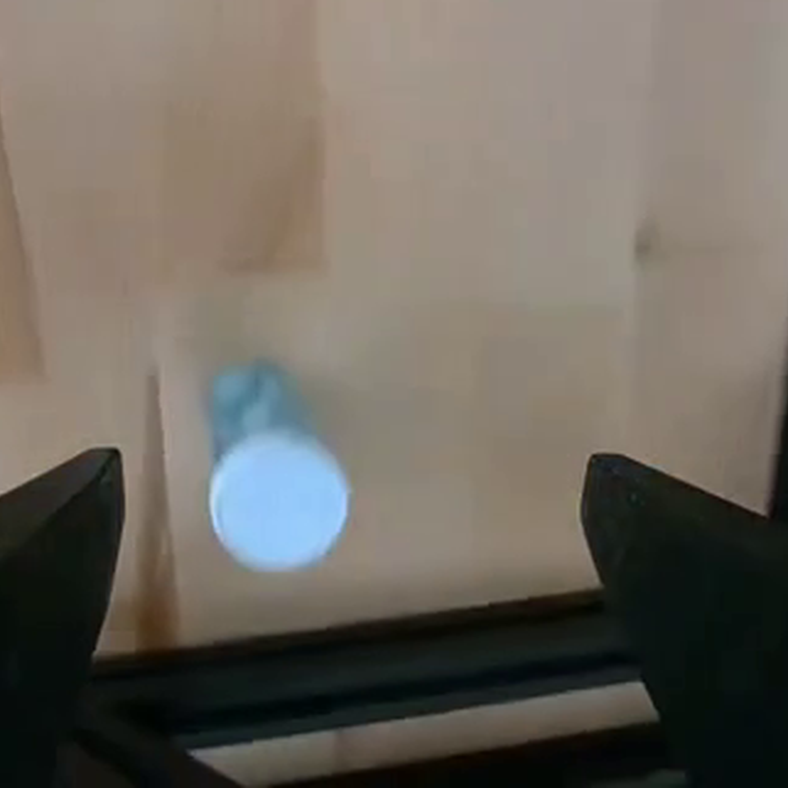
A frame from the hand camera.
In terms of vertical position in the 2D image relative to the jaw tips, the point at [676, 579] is further down.
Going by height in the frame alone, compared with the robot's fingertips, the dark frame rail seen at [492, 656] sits lower.
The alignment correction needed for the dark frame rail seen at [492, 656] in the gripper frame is 5 cm right and 11 cm down.
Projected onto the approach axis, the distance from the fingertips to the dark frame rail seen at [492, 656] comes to 9 cm.
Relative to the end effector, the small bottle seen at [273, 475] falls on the left.
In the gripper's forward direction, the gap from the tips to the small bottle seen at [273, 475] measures 4 cm.
